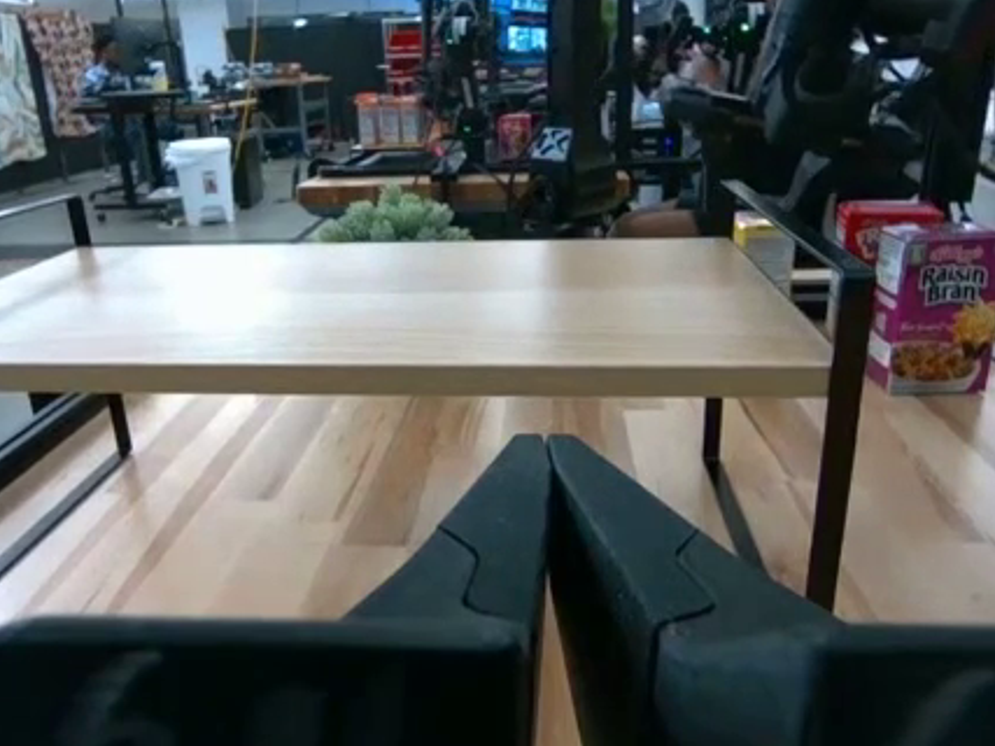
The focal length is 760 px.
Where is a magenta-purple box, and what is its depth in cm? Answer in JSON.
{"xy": [940, 262], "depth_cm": 54.3}
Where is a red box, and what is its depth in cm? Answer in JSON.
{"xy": [863, 217], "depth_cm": 62.8}
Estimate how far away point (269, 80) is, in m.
3.651
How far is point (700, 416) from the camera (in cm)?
55.6
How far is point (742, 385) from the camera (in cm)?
26.6
